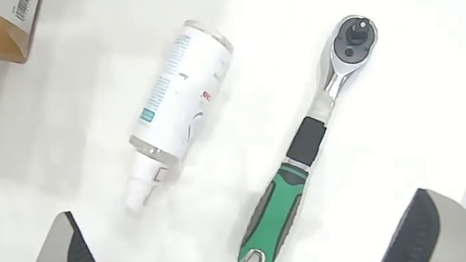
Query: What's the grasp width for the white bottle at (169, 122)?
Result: 4.0 centimeters
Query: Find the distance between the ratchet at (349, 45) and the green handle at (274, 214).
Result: 13.1 centimeters
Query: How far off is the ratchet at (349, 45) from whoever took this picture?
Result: 22.6 centimeters
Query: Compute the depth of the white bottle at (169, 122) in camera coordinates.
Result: 21.9 centimeters
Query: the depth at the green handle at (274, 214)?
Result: 23.0 centimeters
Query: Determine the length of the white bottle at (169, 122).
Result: 14.6 centimeters
